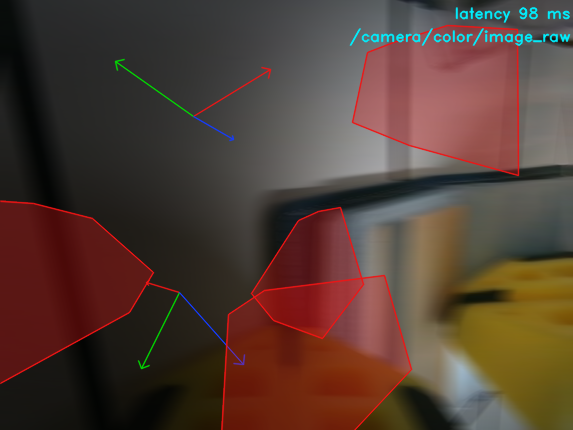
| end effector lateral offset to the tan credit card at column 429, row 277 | right by 1.8 in |
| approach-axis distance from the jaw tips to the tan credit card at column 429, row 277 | 1.1 in |
